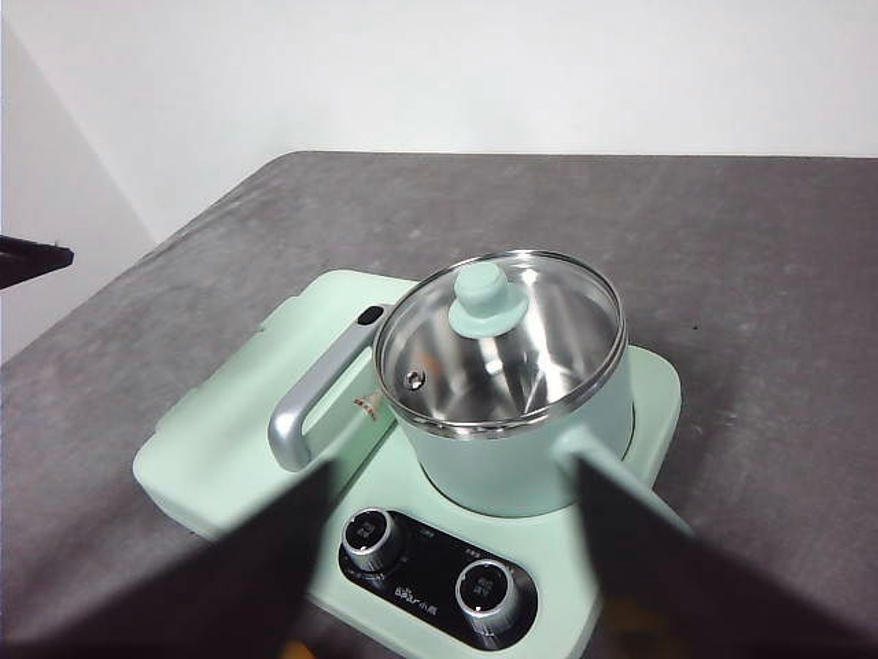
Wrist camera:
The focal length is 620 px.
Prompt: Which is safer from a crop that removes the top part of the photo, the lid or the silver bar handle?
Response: the silver bar handle

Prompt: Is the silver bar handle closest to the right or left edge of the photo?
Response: left

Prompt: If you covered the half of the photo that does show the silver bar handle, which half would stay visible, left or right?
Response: right

